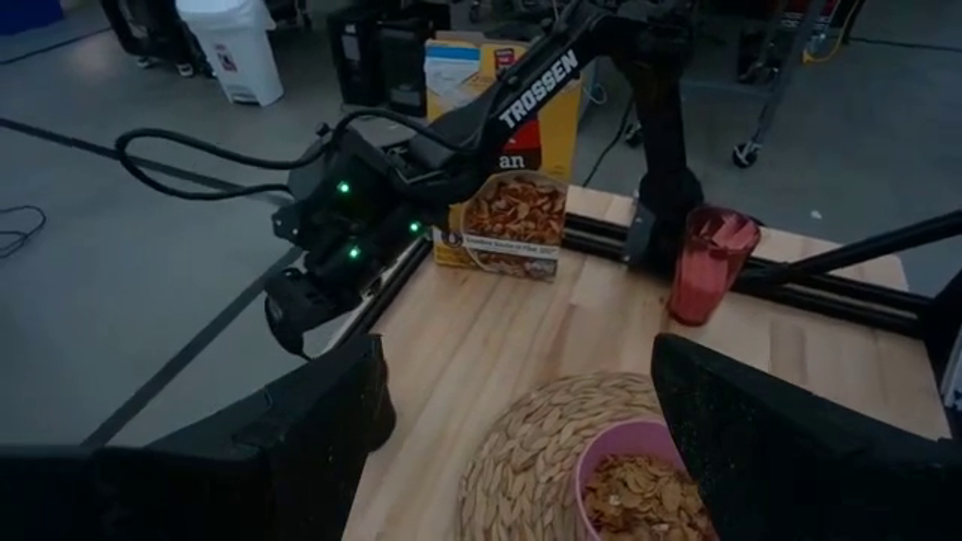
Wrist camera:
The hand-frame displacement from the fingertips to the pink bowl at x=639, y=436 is 15 cm right, 27 cm down and 32 cm forward.
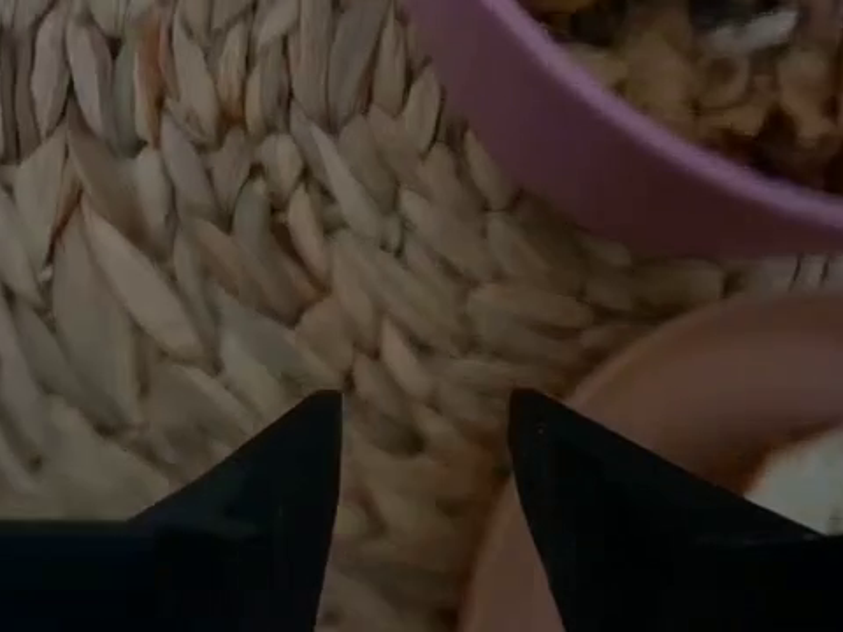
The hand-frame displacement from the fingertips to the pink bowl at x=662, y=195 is 4 cm right, 4 cm up and 0 cm back.
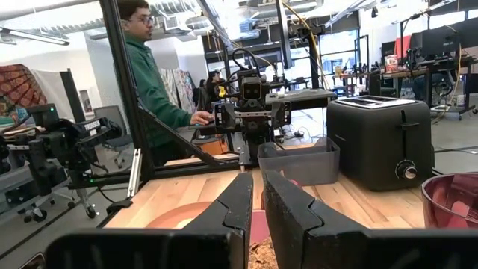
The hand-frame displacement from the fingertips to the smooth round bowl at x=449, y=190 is 28 cm right, 13 cm down and 18 cm forward.
